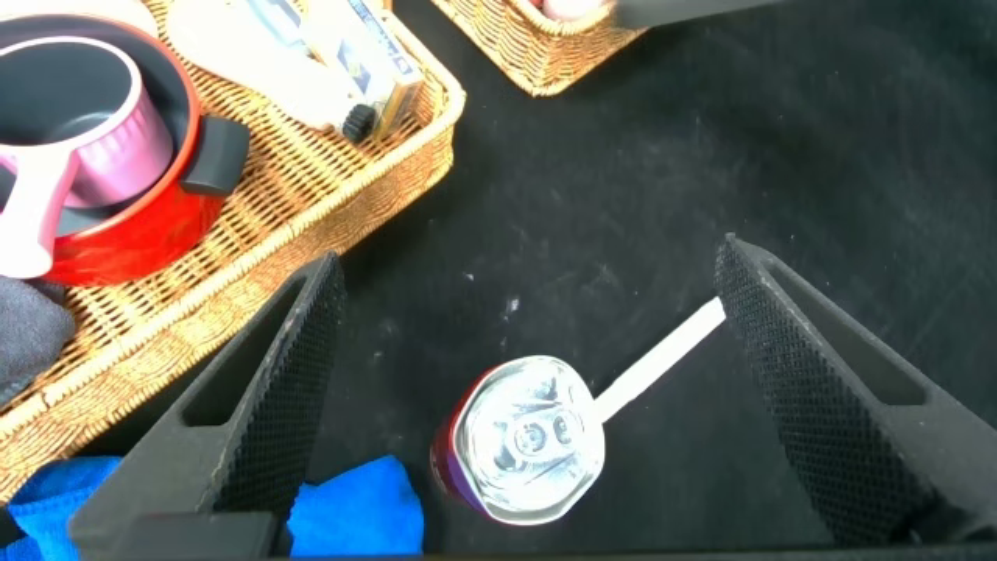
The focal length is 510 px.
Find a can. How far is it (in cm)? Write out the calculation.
Location: (517, 452)
Edge pixels: (476, 509), (577, 374)
Size in the image = sqrt((577 - 476)^2 + (509 - 374)^2) = 169 px
True size: about 5.7 cm
Distance = focal length * true size / size in the image = 510 * 5.7 / 169 = 17.2 cm
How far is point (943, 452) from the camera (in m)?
0.069
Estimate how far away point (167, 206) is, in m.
0.263
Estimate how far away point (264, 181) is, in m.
0.337
